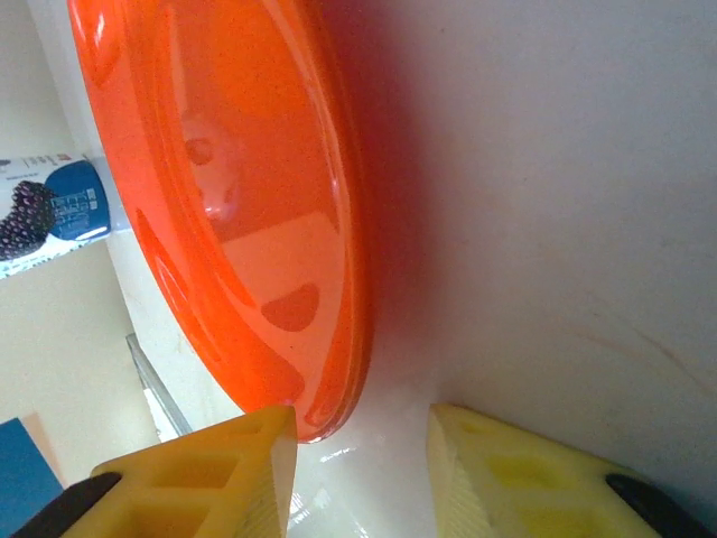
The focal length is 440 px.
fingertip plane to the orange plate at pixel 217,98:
5.0 centimeters
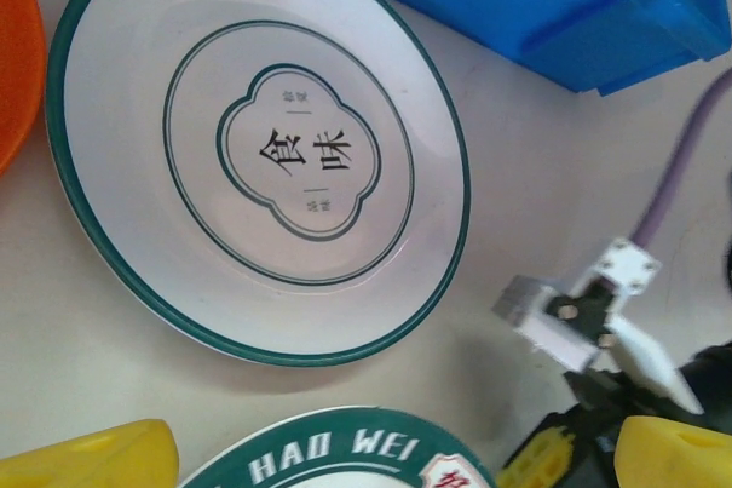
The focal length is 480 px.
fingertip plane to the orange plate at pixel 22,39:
8.5 centimeters
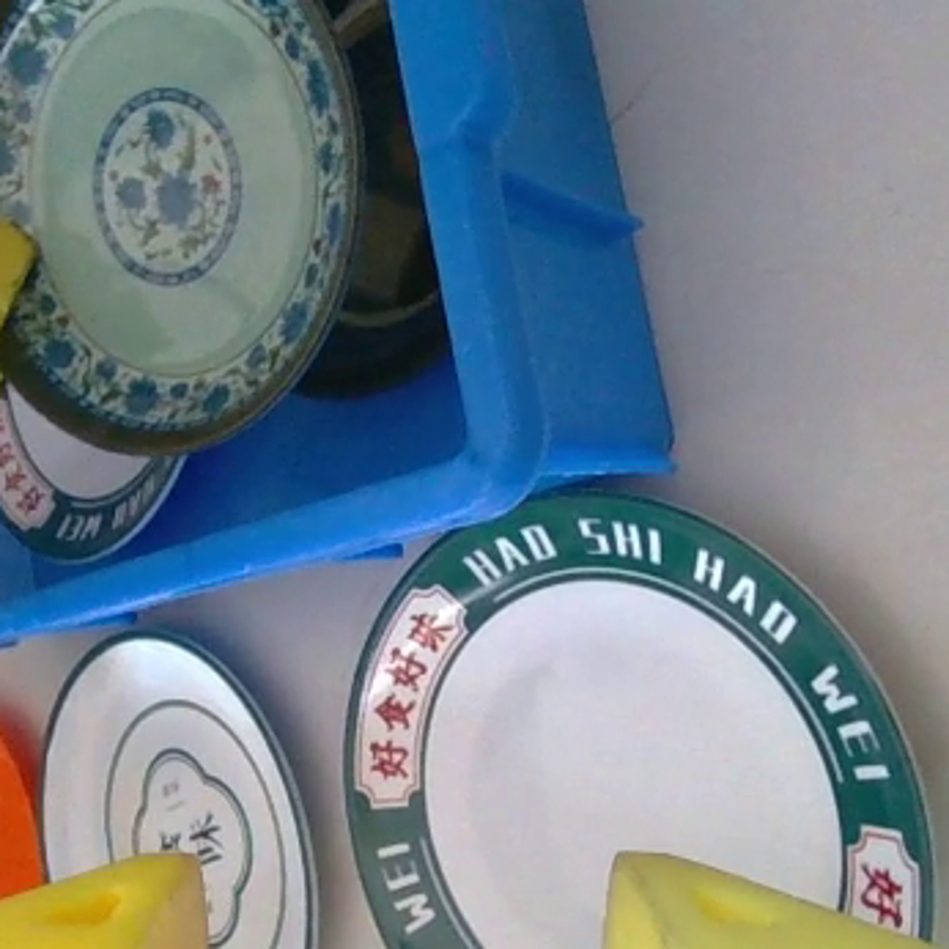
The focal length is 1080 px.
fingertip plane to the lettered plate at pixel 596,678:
18.5 centimeters
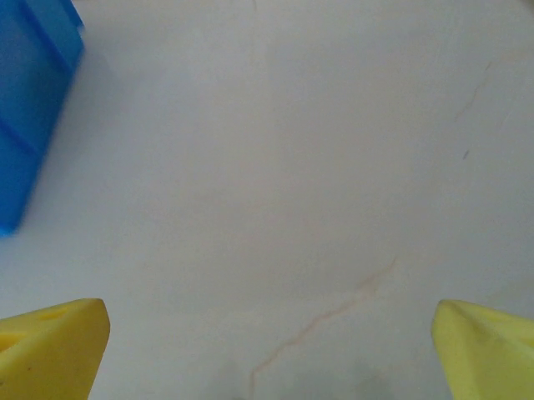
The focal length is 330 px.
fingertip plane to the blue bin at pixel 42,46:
20.6 centimeters
